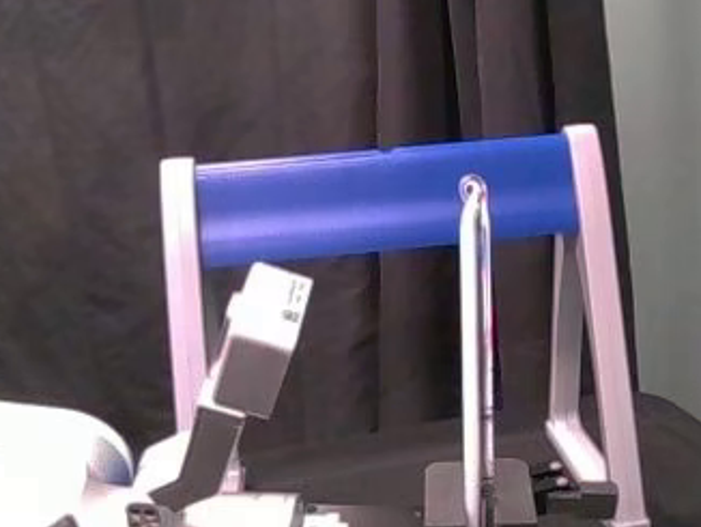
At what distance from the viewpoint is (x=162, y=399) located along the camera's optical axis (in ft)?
4.443

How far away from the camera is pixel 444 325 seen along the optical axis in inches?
44.25

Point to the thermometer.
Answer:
(476, 364)

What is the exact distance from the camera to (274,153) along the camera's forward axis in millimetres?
1250

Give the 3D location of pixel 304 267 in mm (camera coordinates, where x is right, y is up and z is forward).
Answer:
(-63, -4, 1206)

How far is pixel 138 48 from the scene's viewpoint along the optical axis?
4.093ft

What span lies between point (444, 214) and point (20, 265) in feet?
3.177

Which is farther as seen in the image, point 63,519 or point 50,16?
point 50,16

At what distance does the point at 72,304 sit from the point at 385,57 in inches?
25.07

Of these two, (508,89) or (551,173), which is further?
(508,89)

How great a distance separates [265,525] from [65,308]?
105.5 centimetres

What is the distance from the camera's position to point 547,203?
1.894 ft

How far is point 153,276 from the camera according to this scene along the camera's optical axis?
1.316 metres

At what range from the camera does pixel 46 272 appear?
134.9 cm

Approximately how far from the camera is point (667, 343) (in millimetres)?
1327

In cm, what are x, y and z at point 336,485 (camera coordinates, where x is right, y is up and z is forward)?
(-1.0, -17.8, 70.7)

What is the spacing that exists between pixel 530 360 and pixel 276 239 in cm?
50.4

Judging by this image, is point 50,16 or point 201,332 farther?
point 50,16
